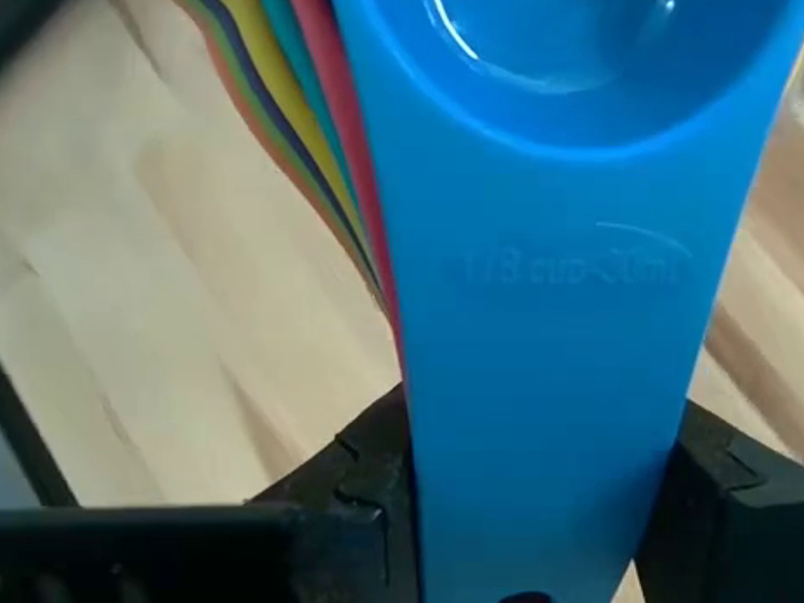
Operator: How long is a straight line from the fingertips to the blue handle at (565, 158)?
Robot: roughly 2.4 in
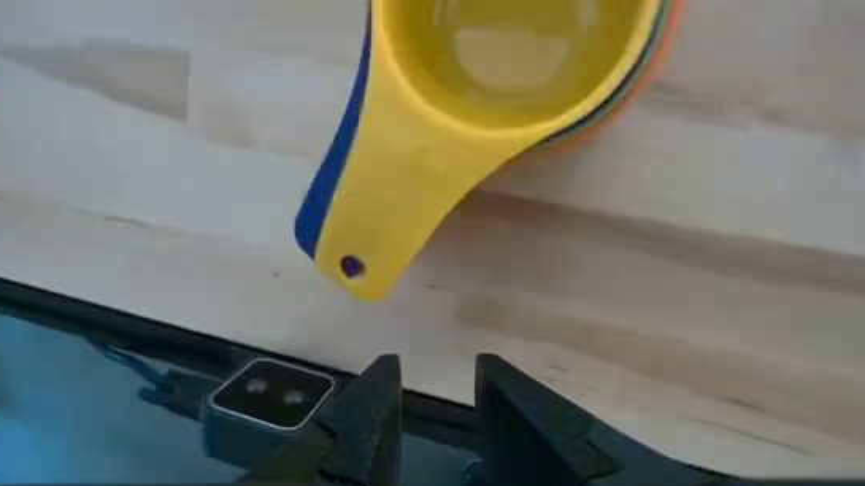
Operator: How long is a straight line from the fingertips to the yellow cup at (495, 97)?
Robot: roughly 3.7 in
